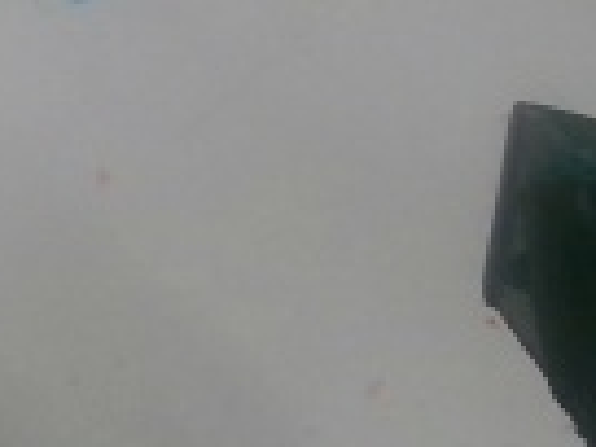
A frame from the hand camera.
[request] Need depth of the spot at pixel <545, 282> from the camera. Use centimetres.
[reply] 9.6 cm
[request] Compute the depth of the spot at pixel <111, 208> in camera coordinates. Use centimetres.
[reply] 20.0 cm
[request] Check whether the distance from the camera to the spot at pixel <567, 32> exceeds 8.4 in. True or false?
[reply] True
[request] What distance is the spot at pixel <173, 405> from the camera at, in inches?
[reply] 7.1 in
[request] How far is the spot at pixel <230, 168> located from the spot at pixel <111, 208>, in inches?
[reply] 1.4 in
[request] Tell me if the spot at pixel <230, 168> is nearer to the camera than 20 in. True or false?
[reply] True
